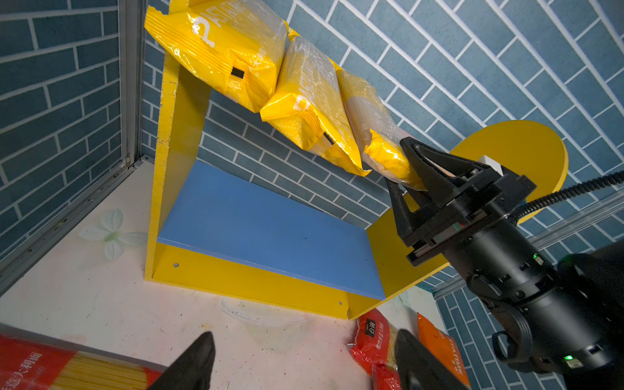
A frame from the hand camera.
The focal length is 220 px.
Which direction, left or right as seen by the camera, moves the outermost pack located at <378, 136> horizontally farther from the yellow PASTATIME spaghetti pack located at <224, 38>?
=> right
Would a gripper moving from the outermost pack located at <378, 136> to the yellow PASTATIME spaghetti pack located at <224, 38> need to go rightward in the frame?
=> no
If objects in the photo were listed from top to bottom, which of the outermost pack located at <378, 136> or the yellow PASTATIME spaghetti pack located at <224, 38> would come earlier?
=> the yellow PASTATIME spaghetti pack
